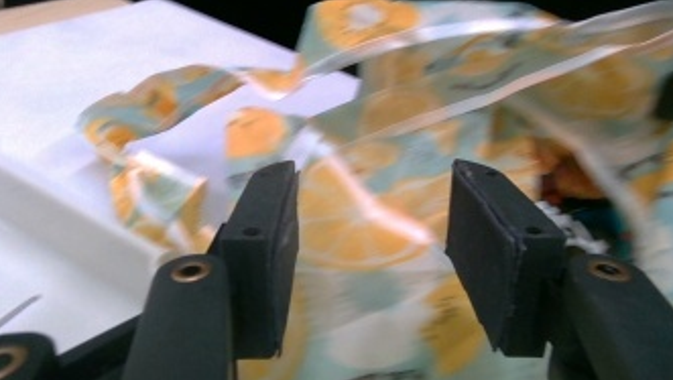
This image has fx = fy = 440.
Give the pixel coordinates of a loose strap. Return JSON. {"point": [153, 108]}
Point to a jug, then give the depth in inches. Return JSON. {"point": null, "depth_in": null}
Please determine how far apart the spot at pixel (631, 143) and the spot at pixel (617, 55) are. Report lengths in inches. Return JSON. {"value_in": 2}
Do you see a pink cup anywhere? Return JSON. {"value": false}
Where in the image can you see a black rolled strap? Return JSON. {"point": null}
